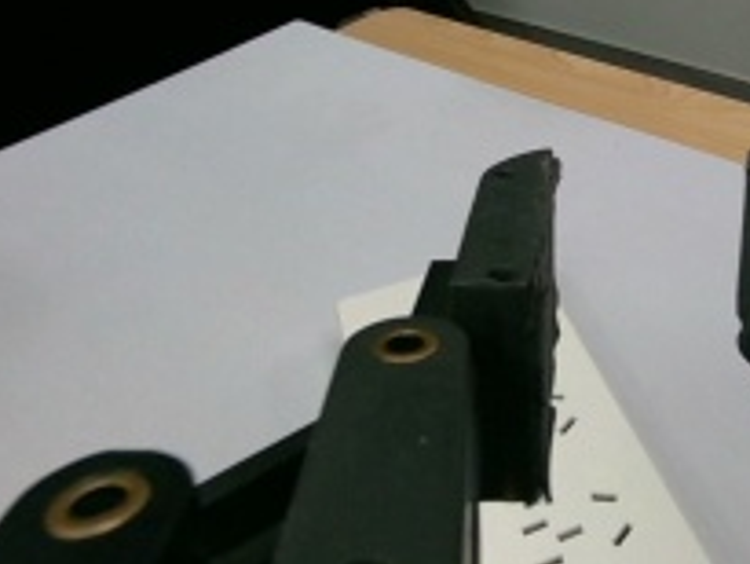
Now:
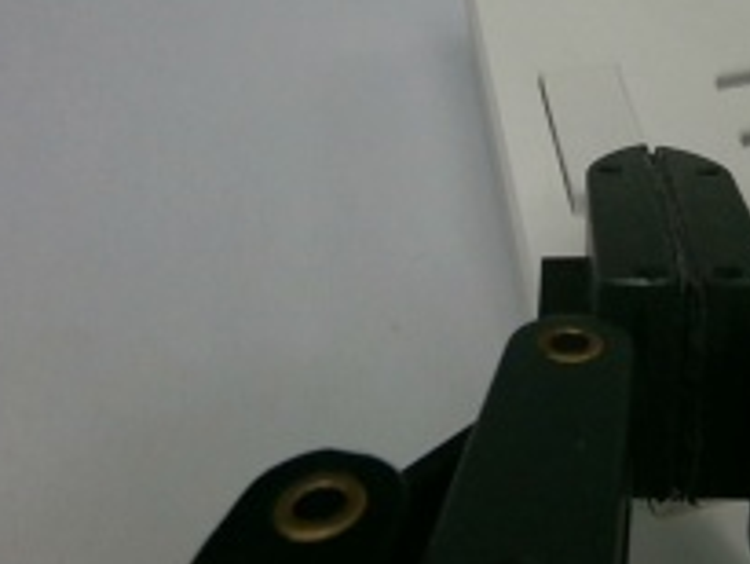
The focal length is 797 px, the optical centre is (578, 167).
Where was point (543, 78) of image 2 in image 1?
hidden
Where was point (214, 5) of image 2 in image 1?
[205, 342]
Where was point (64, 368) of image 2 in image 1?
hidden
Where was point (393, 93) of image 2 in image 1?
[304, 372]
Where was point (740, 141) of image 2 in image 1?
hidden
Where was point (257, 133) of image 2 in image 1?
[235, 403]
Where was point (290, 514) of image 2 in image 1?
on the gripper
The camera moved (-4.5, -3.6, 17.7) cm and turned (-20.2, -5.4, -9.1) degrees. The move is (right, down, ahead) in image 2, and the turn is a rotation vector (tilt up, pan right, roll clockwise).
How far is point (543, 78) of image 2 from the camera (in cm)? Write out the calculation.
Match in image 1: hidden, so can't triangulate
Estimated depth ~ 13.6 cm
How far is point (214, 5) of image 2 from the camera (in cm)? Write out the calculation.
Match in image 1: (205, 342)
Lens distortion: small
With the camera's turn undone = (205, 342) rotated by (20.2, 5.4, 9.1) degrees = (294, 4)
Shift in x = 294 - 214 = 80 px
Pixels from centre = 294 - 578 = -284 px
Depth = (focal length * move right - pixels from centre * move ahead) / shift = (797 * (-4.5) - (-284) * 17.7) / 80 = (-3586.5 - (-5026.8)) / 80 = 1440.3 / 80 = 18.0 cm
